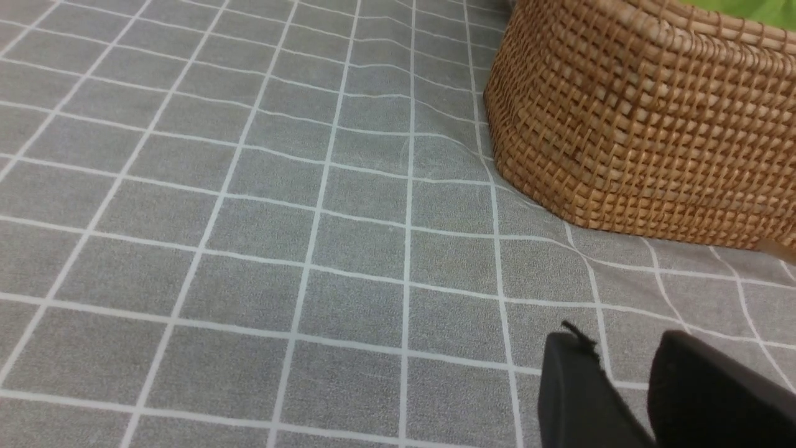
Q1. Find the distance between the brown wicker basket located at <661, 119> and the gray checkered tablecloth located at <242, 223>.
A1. 8 inches

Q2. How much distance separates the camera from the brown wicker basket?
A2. 11 inches

